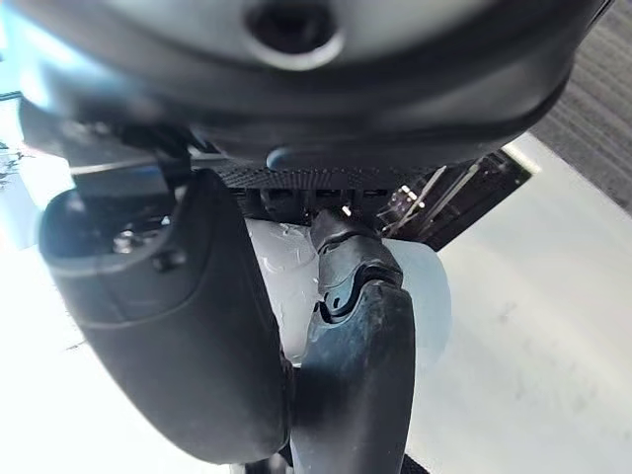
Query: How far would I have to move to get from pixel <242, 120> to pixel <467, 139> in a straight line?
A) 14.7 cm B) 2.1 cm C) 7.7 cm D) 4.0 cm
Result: D) 4.0 cm
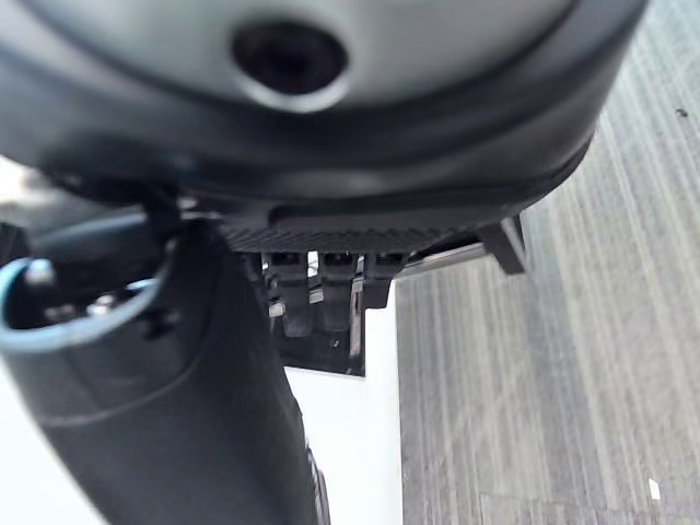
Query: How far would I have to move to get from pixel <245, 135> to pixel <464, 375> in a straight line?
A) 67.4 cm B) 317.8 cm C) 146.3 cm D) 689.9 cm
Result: A) 67.4 cm
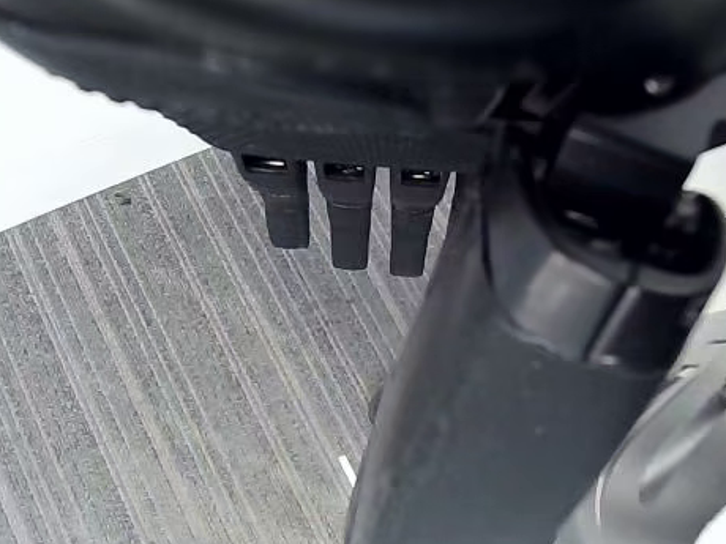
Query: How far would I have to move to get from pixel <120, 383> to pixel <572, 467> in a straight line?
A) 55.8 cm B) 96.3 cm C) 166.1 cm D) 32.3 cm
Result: A) 55.8 cm
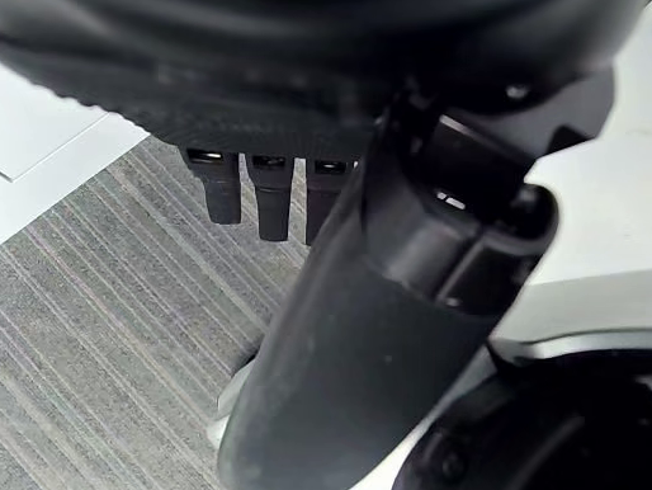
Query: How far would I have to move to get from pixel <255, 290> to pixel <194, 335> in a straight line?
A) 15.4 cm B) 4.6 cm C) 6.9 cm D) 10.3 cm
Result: D) 10.3 cm
